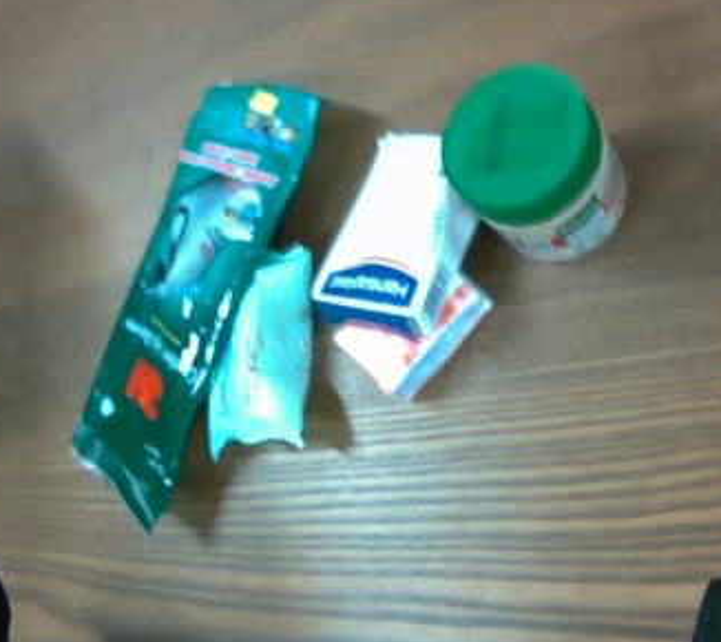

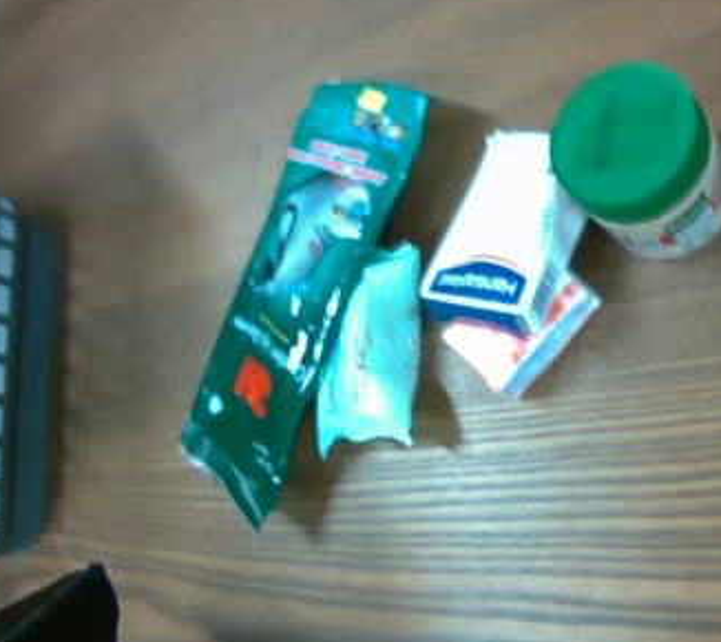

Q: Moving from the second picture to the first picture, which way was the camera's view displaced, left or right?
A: Right.
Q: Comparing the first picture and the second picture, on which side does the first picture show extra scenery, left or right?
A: Right.
